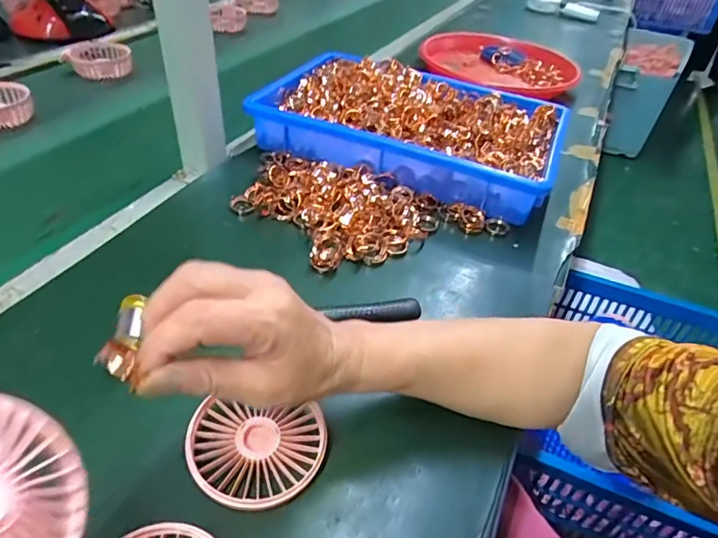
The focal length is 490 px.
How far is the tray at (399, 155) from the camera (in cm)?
62.9
